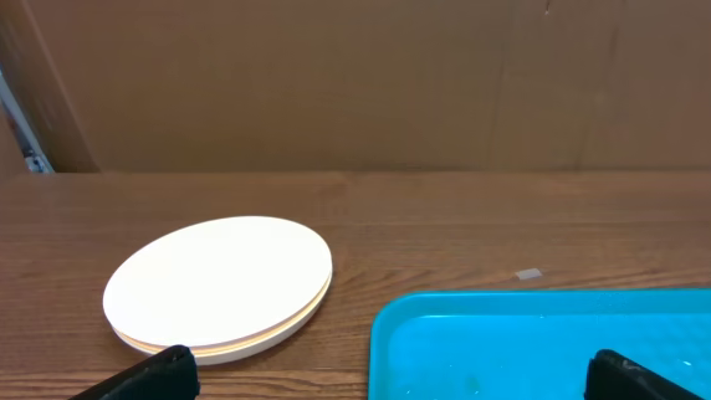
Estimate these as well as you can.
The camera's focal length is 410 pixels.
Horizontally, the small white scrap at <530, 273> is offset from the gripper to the right.
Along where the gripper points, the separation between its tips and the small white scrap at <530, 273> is 267 millimetres.
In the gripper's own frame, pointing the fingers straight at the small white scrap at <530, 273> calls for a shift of 136 millimetres right and 147 millimetres down.
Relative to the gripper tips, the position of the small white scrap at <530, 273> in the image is higher.
